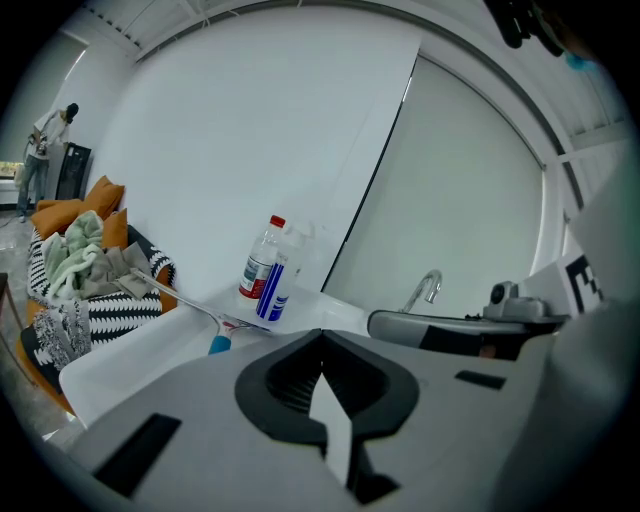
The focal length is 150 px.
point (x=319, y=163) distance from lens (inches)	18
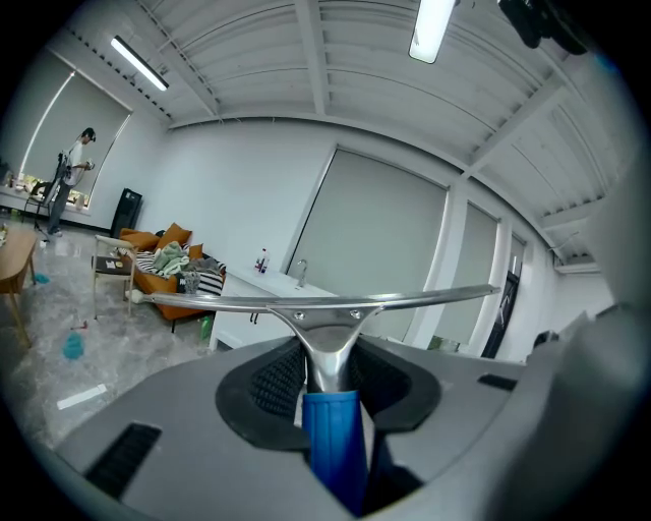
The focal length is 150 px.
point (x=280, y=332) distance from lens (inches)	41
